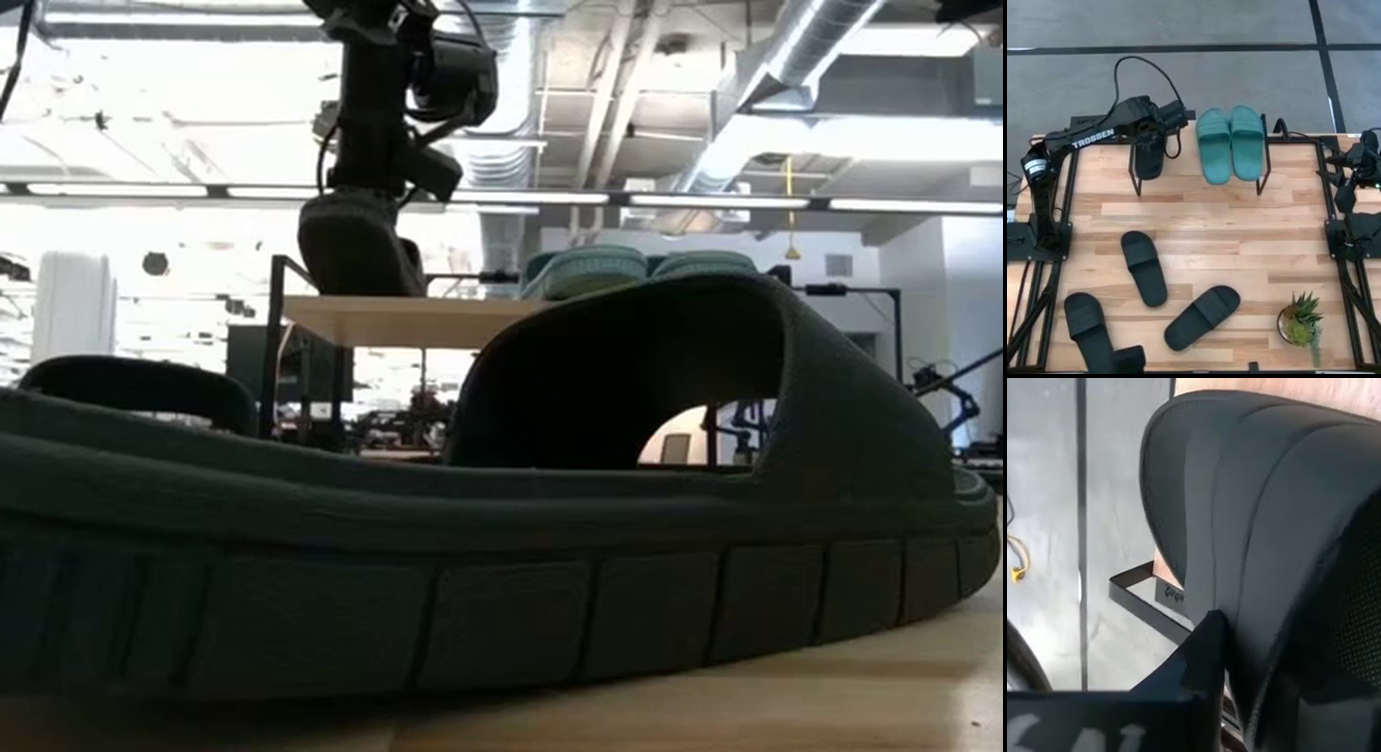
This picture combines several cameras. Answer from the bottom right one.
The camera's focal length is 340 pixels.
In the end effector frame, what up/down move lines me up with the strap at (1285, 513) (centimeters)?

Up: 4.1 cm.

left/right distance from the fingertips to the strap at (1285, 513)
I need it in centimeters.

Right: 0.9 cm.

